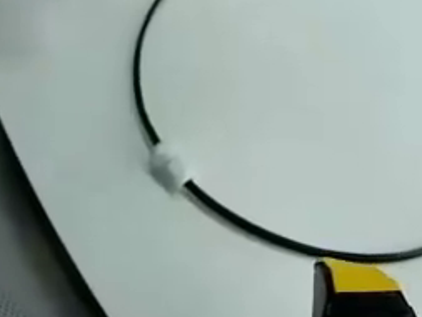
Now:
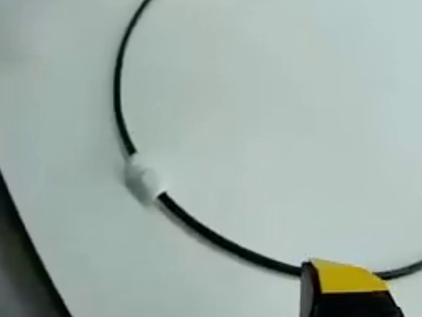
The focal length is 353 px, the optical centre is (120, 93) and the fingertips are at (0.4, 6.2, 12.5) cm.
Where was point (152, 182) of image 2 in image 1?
[178, 170]
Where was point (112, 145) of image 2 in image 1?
[135, 136]
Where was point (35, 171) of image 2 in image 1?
[57, 163]
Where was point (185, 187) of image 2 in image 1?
[209, 176]
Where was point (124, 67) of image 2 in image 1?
[142, 61]
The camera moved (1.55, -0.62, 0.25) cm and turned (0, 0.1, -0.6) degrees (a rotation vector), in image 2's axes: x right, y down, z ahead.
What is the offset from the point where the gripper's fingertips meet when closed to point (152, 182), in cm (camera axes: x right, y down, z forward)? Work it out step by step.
Match in image 1: (178, 170)
Lens distortion: small
With the camera's turn undone = (178, 170) rotated by (0, -0.1, 0.6) degrees = (177, 171)
Disparity in x = 177 - 152 = 25 px
Pixels from centre = 177 - 120 = 57 px
Depth = (focal length * move right - pixels from centre * move ahead) / disparity = (353 * 1.55 - 57 * 0.25) / 25 = (547.15 - 14.25) / 25 = 532.9 / 25 = 21.3 cm
Right of the camera = (x - centre x) * depth / focal length = (152 - 120) * 21.3 / 353 = 1.9 cm
Down from the camera = (y - centre y) * depth / focal length = (182 - 93) * 21.3 / 353 = 5.4 cm
From the fingertips = (right, down, depth) - fingertips = (1.9, 5.4, 21.3) - (0.4, 6.2, 12.5) = (1.5, -0.8, 8.8) cm
Would closing now pinch that exact spot? no
